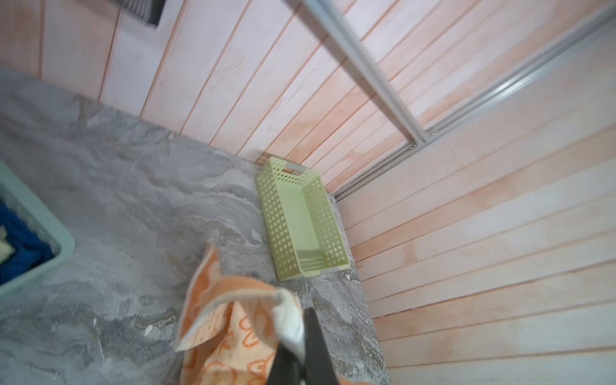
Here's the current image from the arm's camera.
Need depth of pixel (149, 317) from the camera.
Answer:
about 0.313 m
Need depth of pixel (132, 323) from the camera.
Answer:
about 0.297 m
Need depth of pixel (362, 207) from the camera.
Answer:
about 0.867 m
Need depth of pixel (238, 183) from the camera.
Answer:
about 0.554 m
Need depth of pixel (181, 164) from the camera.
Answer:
about 0.464 m
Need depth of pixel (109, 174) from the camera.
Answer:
about 0.360 m
